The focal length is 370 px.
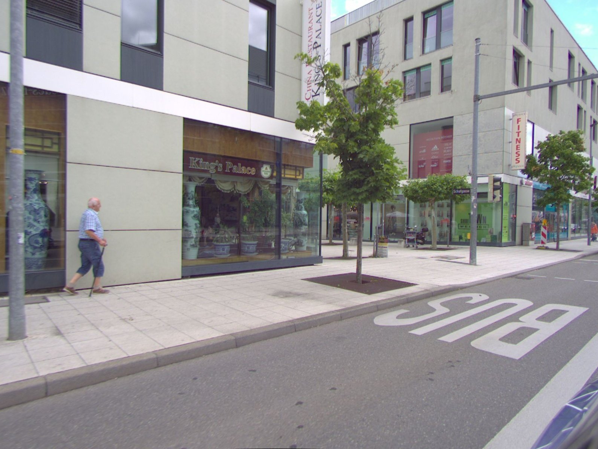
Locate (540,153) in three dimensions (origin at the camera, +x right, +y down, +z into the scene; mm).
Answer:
(15913, -4507, 25340)

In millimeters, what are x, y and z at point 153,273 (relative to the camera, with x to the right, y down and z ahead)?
(-3130, 1016, 7853)

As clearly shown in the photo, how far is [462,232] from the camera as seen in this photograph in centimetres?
2446

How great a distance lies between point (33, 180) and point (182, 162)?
287 cm

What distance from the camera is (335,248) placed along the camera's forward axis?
21.1 meters

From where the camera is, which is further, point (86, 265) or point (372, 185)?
point (372, 185)

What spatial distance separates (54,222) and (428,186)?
17708 mm

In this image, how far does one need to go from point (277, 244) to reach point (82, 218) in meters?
5.07

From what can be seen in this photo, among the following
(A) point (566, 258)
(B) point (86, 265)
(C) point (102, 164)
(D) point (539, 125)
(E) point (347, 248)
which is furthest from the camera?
(D) point (539, 125)

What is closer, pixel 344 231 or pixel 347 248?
pixel 347 248

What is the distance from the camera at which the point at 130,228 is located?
752cm

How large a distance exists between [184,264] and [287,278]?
2.45 meters

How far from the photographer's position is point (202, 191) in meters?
15.4

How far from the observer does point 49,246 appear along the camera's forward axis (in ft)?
21.8

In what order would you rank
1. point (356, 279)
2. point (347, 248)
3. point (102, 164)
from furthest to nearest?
point (347, 248), point (356, 279), point (102, 164)

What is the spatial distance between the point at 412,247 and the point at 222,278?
50.7 feet

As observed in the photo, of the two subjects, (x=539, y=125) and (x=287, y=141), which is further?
(x=539, y=125)

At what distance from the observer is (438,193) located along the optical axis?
806 inches

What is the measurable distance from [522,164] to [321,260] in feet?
50.4

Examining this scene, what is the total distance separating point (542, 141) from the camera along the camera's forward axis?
22.6 metres

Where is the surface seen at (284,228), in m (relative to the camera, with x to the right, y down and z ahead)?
(-0.47, 0.13, 12.19)

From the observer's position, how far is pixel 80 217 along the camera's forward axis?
21.5 ft

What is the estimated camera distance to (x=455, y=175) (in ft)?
66.0
